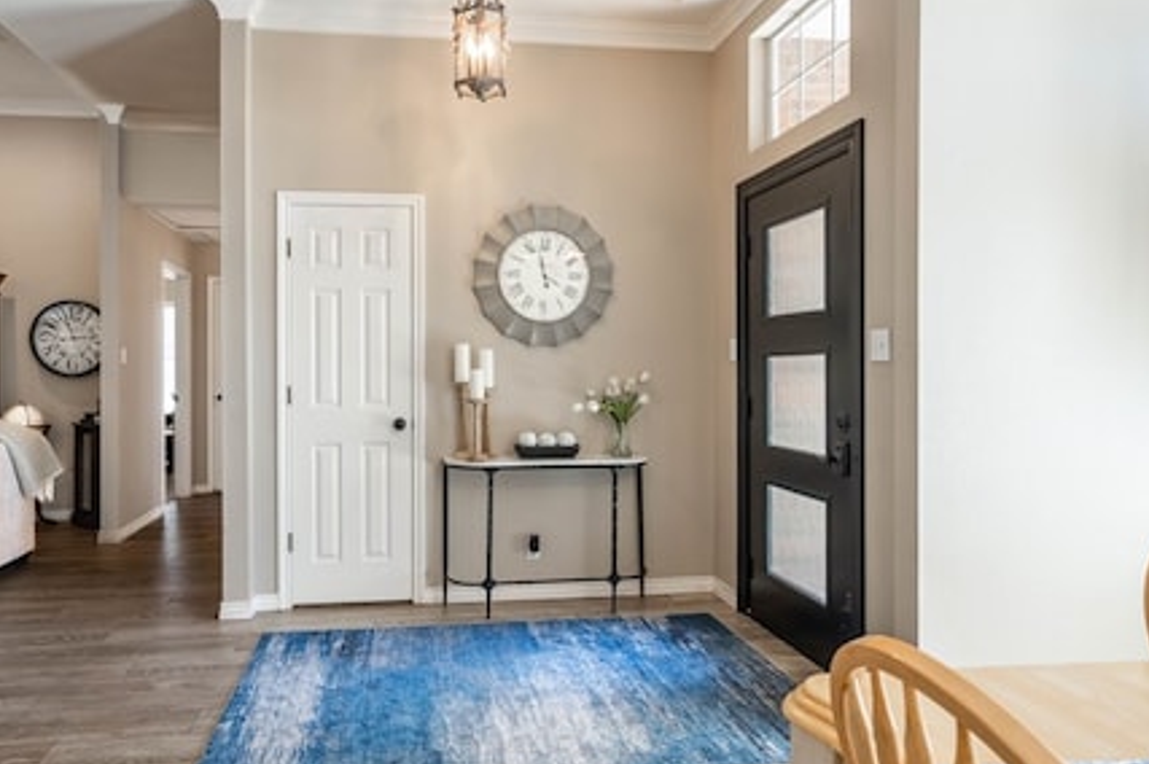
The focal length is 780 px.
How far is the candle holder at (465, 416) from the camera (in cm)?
396.2
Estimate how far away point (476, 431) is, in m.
3.900
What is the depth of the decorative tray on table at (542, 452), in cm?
385.5
